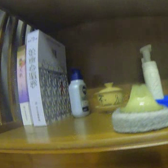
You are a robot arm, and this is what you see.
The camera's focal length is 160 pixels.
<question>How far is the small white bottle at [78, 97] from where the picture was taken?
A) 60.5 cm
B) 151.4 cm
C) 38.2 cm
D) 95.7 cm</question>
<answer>C</answer>
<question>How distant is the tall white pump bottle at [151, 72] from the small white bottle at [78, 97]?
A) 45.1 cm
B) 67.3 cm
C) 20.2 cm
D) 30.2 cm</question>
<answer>C</answer>
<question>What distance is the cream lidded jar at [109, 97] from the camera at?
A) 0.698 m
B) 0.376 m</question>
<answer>B</answer>
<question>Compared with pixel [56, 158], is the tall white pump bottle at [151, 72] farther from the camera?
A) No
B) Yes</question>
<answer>B</answer>
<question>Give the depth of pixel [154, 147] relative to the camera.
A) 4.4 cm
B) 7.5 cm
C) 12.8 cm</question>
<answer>C</answer>
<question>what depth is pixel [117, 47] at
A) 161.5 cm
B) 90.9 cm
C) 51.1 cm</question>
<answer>C</answer>
